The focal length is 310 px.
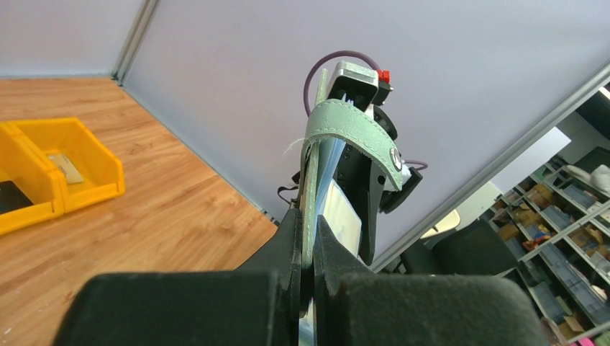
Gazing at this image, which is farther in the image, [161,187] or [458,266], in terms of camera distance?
[458,266]

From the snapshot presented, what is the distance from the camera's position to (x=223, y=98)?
943mm

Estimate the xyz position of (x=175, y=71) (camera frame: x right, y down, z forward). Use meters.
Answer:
(-0.419, -0.323, 0.954)

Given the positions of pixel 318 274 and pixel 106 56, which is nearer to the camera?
pixel 318 274

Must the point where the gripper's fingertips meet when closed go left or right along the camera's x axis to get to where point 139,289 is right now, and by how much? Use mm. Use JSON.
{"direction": "left", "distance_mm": 17}

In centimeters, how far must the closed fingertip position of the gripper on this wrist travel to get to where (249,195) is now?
89.7

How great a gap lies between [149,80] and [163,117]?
4.71 inches

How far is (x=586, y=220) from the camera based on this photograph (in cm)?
427.7

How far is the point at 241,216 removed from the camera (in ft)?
2.845

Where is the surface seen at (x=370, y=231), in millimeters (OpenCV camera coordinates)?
(49, 45, 253)

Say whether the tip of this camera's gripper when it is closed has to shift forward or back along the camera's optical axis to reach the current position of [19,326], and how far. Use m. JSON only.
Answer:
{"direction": "forward", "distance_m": 0.263}

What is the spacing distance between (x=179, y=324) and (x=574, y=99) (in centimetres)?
92.1

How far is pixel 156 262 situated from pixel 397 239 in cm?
65.2

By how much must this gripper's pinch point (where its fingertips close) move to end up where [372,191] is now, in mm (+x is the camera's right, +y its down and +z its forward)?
(56, -5, 127)

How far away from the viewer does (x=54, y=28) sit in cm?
72.5

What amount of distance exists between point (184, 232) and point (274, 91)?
1.494 ft

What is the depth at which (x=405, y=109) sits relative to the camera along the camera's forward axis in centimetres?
81.1

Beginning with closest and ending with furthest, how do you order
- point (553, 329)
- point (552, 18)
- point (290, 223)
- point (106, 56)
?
point (290, 223), point (552, 18), point (106, 56), point (553, 329)

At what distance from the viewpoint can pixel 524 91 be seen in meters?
0.727

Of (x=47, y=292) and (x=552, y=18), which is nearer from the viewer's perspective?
(x=47, y=292)

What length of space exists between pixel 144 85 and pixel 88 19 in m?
0.239

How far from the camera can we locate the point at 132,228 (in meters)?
0.621

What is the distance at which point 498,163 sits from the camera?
78.6cm

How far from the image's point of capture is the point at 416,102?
798 millimetres

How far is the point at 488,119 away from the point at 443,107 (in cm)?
11.0

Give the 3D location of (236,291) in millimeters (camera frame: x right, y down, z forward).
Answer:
(-8, 12, 32)

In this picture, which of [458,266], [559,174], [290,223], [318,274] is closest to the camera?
[318,274]
